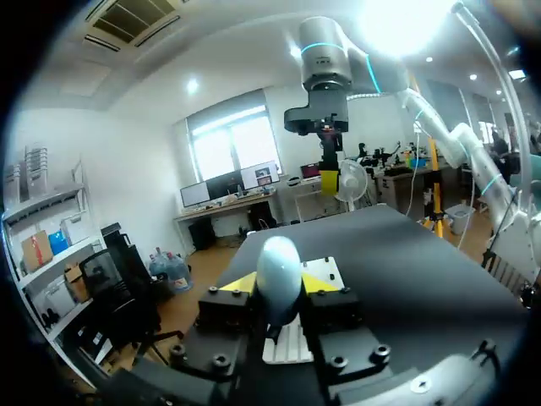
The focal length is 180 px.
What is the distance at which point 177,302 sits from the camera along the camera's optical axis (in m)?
1.497

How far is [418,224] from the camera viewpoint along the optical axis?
0.463 meters

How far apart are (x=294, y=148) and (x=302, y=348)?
2807mm

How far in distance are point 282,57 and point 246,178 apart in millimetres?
1900

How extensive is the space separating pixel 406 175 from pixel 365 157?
1.626 feet

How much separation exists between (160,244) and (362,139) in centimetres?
353.5

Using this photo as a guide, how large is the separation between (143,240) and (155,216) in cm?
45.7

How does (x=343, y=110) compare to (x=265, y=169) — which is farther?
(x=265, y=169)

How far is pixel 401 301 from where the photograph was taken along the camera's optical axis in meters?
0.232

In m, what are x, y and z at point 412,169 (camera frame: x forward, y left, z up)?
(1.388, -1.343, 0.374)

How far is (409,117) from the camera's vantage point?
7.457 ft

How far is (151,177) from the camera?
2221 mm

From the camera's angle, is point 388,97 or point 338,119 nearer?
point 338,119

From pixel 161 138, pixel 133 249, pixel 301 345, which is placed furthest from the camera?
pixel 161 138

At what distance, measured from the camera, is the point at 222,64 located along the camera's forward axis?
1.680 meters

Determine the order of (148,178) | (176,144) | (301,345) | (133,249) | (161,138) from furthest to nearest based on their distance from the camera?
(176,144) > (161,138) > (148,178) > (133,249) > (301,345)

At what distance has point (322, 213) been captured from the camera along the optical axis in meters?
2.567

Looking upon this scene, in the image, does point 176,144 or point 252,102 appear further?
point 176,144

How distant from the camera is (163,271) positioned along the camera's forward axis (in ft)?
5.394

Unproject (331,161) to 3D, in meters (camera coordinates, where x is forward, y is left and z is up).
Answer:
(0.242, -0.077, 0.064)

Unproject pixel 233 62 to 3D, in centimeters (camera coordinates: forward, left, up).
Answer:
(169.2, 58.1, 188.2)

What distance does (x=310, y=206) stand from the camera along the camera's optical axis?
2.562m

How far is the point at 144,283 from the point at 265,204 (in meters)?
1.774
